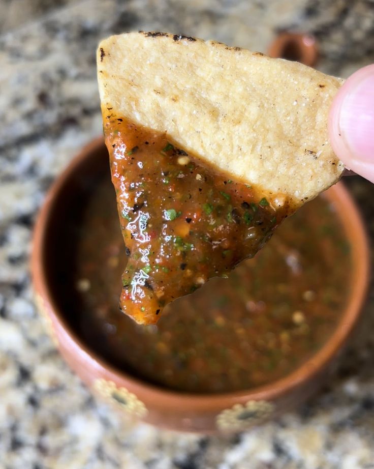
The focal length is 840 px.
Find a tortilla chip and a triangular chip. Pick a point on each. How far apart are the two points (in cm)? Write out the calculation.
Tortilla chip: pixel (225, 107), depth ≈ 20.7 cm
Triangular chip: pixel (205, 156), depth ≈ 20.7 cm
Difference in the image plane ≈ 1.3 cm
Depth difference = 20.7 - 20.7 = 0.0 cm
Total distance = sqrt(difference in the image plane^2 + depth difference^2) = sqrt(1.3^2 + 0.0^2) = 1.3 cm
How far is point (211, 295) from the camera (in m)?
0.278
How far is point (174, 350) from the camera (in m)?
0.267
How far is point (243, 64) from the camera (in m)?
0.207
